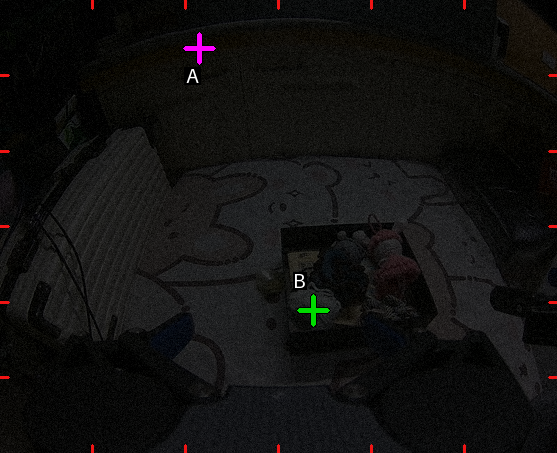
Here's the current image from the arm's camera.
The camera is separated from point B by 288 millimetres.
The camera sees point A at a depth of 387 millimetres.
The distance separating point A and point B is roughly 530 millimetres.
